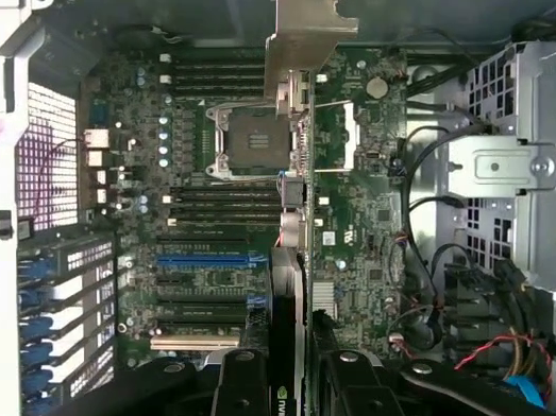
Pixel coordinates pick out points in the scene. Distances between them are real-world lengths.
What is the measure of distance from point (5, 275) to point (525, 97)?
39.6 centimetres

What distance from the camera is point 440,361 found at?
40.4 cm

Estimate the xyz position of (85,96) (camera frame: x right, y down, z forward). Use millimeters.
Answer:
(-180, -105, 385)

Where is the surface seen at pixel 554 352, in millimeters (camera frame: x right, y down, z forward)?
(215, 113, 328)

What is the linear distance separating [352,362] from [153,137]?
0.351m

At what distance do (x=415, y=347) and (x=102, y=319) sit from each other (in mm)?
300

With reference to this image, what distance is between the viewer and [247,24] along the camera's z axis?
13.70 inches

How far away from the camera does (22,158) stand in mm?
290

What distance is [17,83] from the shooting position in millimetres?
273

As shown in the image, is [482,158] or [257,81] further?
[257,81]

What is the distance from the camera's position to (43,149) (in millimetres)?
318

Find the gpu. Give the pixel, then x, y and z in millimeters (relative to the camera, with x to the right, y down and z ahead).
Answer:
(290,289), at (4, 27, 141)

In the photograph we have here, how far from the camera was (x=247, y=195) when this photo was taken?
1.340 feet

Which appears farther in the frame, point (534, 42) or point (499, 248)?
point (499, 248)

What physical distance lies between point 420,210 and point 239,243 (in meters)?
0.183

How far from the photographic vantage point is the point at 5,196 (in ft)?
0.859

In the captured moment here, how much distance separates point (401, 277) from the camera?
0.412 m

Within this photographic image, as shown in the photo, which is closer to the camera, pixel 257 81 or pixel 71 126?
pixel 71 126
